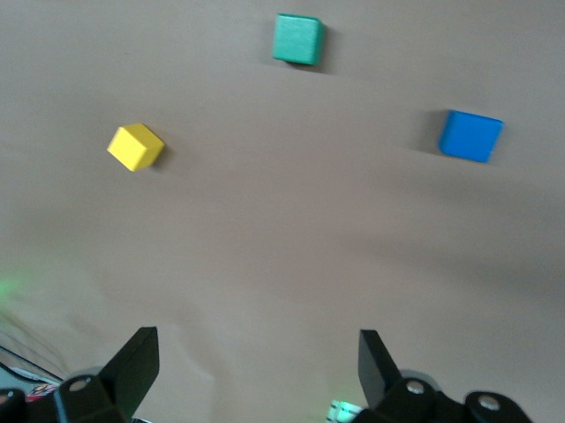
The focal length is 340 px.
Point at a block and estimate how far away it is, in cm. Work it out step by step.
Position in the image: (470, 136)
Opposite edges: (465, 158), (475, 115)
Span in the image = sqrt((475 - 465)^2 + (158 - 115)^2) = 44 px
True span ≈ 4.9 cm
Depth = focal length * true span / span in the image = 340 * 4.9 / 44 = 37.9 cm
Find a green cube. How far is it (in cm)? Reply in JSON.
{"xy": [298, 34], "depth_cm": 39.8}
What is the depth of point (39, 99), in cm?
57.0
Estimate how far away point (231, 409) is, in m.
0.73
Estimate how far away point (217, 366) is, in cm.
69.4
